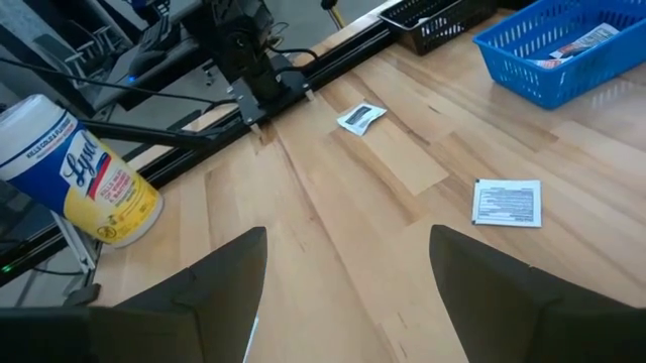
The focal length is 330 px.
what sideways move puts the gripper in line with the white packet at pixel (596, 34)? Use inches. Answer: right 11.5
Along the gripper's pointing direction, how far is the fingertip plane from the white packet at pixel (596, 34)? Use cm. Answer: 29.4
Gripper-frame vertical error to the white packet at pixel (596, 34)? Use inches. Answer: up 3.3
